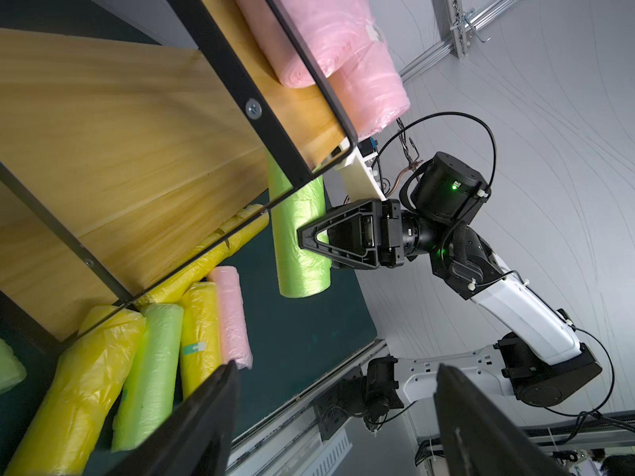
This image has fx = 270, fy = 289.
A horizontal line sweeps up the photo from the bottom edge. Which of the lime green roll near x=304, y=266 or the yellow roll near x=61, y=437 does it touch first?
the yellow roll
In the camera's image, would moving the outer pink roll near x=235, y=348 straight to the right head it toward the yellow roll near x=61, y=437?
no
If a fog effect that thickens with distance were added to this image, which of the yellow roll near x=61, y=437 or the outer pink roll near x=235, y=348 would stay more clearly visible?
the yellow roll
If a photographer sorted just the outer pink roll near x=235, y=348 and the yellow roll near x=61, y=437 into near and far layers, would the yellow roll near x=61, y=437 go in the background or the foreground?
the foreground
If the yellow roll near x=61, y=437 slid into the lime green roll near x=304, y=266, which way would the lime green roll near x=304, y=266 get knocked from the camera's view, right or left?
right
